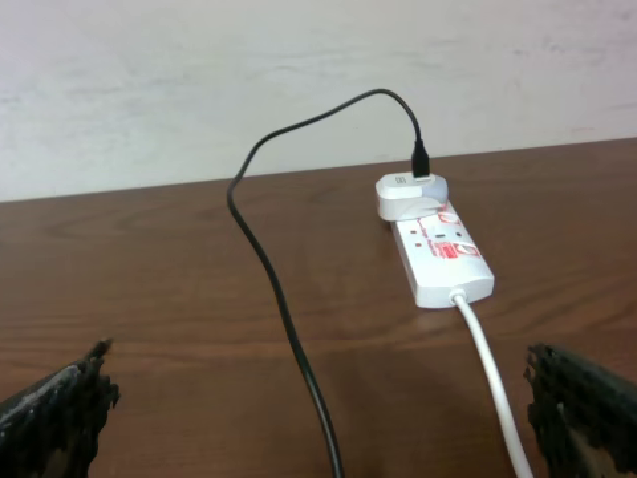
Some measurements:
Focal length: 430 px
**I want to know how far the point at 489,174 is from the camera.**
55.6 cm

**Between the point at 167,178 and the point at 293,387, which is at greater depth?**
the point at 167,178

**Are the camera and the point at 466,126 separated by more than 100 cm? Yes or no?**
no

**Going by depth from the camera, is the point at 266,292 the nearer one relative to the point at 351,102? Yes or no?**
yes

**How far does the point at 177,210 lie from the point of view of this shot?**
54.9 cm

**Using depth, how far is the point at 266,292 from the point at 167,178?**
31.0 cm

